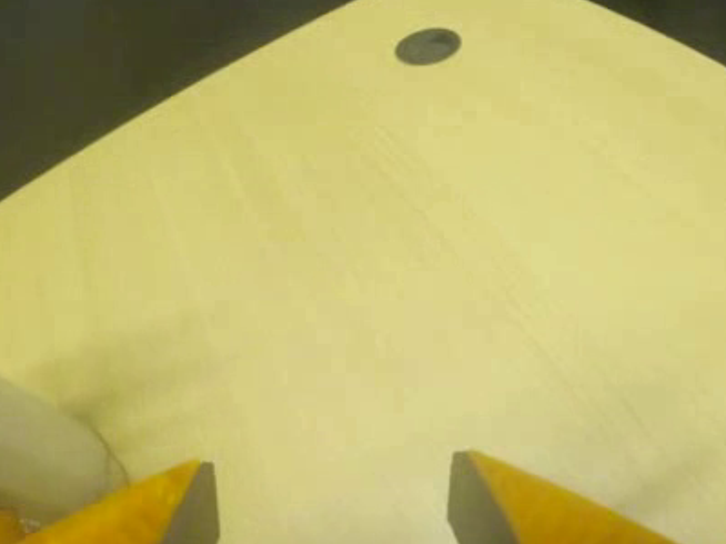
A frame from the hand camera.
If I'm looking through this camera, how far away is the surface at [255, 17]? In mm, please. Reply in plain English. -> It's roughly 557 millimetres from the lens.
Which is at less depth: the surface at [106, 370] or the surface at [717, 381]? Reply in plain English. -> Closer: the surface at [717, 381]
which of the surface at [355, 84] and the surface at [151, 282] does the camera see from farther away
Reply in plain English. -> the surface at [355, 84]
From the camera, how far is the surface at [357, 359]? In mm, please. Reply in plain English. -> It's roughly 296 millimetres from the lens.
